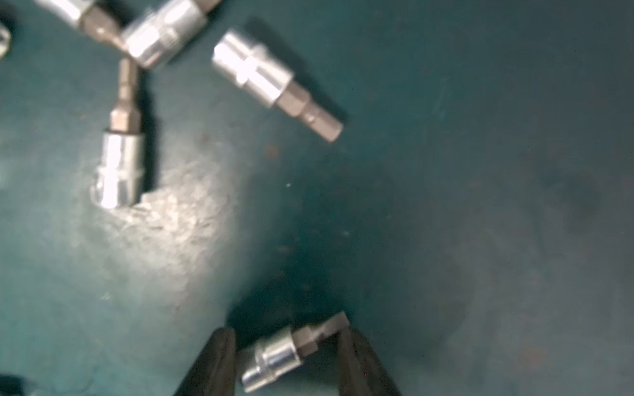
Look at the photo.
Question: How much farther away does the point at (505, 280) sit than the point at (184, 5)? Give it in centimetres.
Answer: around 3.4 cm

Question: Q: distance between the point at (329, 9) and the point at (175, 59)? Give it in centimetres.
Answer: around 4.3 cm

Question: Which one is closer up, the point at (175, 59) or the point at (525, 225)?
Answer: the point at (175, 59)

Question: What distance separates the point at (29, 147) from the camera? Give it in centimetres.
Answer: around 8.2 cm

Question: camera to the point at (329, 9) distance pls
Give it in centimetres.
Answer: around 8.2 cm

